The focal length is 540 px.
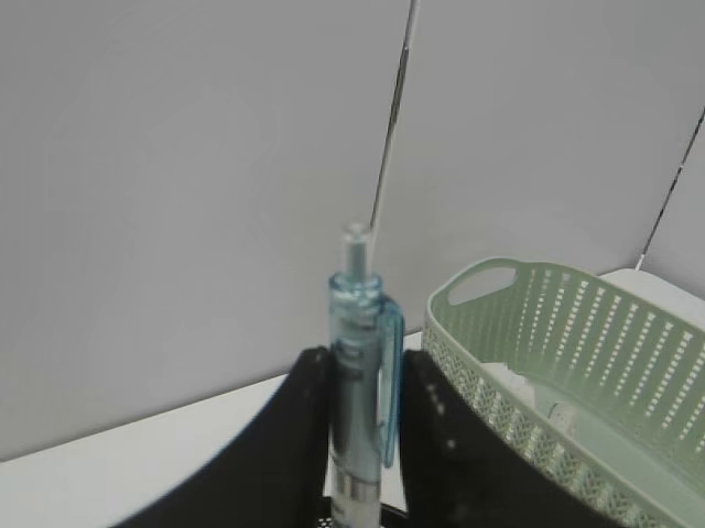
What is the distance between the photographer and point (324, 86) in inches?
11.00

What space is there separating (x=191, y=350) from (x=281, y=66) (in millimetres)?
165

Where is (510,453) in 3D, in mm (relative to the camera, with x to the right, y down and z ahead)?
(23, 30, 78)

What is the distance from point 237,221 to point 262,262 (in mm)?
33

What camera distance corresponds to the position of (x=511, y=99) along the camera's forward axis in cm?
36.5

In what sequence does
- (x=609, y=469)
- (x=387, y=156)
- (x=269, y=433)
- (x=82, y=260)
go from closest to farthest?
(x=269, y=433), (x=609, y=469), (x=82, y=260), (x=387, y=156)

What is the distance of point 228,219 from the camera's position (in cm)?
28.4

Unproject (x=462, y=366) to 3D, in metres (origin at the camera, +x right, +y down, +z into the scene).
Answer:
(0.054, 0.060, 0.267)

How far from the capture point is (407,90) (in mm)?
311

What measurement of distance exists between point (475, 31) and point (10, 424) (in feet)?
1.065

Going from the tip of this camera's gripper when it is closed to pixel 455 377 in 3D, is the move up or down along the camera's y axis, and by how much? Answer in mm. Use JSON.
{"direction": "down", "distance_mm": 31}

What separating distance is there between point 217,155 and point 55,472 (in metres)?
0.172

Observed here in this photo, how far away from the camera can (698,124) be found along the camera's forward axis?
53.9 cm

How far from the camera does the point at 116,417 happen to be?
0.987ft

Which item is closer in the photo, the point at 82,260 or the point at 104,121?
the point at 104,121

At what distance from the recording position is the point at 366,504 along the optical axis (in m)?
0.114

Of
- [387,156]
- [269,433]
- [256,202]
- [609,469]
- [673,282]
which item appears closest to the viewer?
[269,433]

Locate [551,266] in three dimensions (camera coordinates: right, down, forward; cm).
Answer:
(13.4, 1.4, 36.7)

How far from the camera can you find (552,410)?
308 millimetres

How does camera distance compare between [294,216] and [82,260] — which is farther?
[294,216]

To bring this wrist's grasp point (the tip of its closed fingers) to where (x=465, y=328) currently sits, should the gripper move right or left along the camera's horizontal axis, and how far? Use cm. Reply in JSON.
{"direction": "right", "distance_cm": 6.9}

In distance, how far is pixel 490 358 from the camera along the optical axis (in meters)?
0.374

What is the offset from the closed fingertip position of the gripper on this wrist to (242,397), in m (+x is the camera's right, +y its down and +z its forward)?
(-0.068, 0.056, 0.206)

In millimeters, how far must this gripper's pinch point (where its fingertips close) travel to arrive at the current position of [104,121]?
175

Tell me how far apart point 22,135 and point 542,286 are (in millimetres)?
311

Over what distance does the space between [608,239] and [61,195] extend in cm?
49.1
